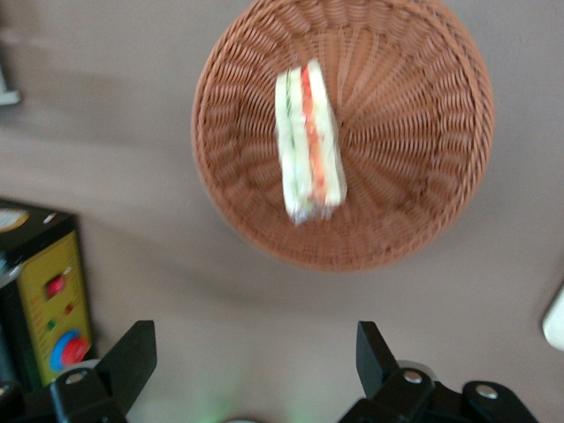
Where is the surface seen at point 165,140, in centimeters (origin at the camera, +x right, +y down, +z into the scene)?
(-14.5, -8.8, 42.8)

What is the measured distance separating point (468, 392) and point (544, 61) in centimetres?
36.2

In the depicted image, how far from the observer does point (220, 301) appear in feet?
1.696

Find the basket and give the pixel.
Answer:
(423, 132)

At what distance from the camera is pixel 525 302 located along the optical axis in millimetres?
429

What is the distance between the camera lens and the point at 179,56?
38.5cm

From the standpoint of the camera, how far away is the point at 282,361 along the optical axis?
544 millimetres

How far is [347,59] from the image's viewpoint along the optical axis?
347mm

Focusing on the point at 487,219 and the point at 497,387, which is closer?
the point at 497,387

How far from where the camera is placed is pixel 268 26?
12.90 inches

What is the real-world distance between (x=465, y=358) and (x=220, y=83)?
48.6 cm

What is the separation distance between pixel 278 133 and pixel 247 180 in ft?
0.350

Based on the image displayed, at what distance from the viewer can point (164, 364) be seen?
59.6cm

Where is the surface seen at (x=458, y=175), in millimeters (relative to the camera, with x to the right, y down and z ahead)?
(177, -36, 342)

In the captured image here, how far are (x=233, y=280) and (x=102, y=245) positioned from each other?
205mm

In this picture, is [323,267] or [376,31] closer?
[376,31]

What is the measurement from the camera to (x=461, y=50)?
0.292 metres

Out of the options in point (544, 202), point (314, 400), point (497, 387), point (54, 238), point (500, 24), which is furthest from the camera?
point (314, 400)
